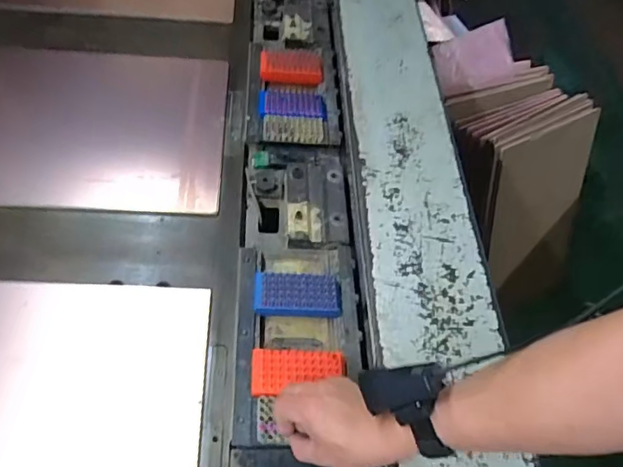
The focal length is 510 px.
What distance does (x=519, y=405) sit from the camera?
415 millimetres

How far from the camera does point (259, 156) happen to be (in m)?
0.847

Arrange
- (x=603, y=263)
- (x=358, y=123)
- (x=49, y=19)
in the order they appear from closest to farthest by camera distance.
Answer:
(x=358, y=123) → (x=49, y=19) → (x=603, y=263)

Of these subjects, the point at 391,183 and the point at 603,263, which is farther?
the point at 603,263

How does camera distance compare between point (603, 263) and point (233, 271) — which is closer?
point (233, 271)

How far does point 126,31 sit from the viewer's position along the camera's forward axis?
1.016 m

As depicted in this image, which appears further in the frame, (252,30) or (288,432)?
(252,30)

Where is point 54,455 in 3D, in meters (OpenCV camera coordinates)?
(-0.289, 0.250, 0.558)

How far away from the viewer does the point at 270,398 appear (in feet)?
1.965

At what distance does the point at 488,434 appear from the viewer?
0.434 m

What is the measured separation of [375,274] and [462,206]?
0.185 metres

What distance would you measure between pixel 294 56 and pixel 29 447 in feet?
2.391

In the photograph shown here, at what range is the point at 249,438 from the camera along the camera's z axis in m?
0.583

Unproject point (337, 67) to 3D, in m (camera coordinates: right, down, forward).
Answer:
(0.049, -0.317, 0.983)

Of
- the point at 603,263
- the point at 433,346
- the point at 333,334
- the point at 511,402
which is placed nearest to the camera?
the point at 511,402

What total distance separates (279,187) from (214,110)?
0.800 feet

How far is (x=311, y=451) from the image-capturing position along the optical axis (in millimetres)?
522

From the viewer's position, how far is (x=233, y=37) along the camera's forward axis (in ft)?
3.406

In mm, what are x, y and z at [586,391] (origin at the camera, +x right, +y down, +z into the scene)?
(199, 115, 387)

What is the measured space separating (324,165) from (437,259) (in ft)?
0.831

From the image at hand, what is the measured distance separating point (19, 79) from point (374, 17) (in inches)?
28.86

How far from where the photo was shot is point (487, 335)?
0.644 m

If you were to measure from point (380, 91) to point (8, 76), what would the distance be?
76.4cm
